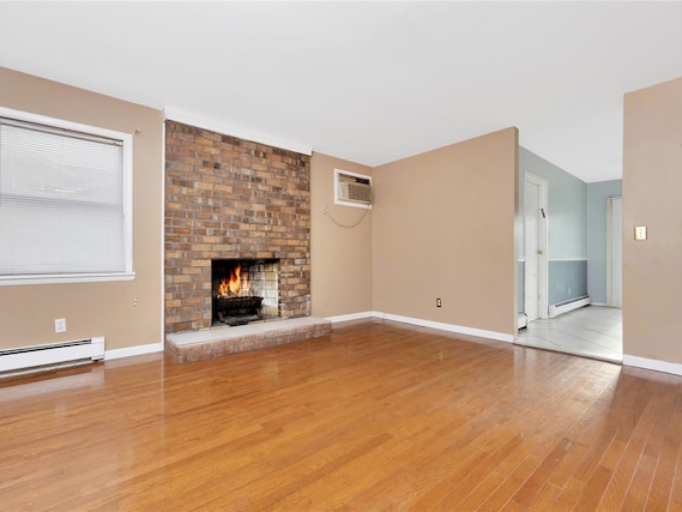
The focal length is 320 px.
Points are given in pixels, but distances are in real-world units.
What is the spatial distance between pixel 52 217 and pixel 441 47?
140 inches

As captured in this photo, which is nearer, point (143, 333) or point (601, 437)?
point (601, 437)

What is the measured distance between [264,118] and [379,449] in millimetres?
3394

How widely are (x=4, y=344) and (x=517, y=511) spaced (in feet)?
12.3

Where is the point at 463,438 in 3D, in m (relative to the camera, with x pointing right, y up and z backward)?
(0.68, -1.02, -1.83)

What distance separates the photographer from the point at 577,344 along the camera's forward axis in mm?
3737

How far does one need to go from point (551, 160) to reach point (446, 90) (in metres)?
3.36

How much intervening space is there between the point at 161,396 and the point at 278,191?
2800 mm

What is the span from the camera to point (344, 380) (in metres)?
2.66

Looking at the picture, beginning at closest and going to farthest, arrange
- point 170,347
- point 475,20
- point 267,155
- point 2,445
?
point 2,445
point 475,20
point 170,347
point 267,155

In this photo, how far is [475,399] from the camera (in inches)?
91.3

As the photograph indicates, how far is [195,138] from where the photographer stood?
11.8 feet

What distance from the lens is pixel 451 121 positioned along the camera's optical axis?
375 cm

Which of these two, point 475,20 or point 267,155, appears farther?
point 267,155

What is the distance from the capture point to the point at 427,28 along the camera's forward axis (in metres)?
2.22

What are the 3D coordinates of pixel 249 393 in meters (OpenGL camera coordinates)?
(-0.68, -1.03, -2.39)

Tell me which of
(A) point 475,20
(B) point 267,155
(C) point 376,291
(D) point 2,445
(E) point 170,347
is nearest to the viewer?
(D) point 2,445

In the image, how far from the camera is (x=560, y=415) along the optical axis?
2.11m

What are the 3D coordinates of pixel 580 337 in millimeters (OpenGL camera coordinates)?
(2942, -1001, -4083)

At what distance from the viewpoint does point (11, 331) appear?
103 inches

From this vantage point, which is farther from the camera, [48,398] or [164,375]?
[164,375]

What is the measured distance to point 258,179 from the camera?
13.5ft

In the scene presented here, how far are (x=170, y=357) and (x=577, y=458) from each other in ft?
10.6
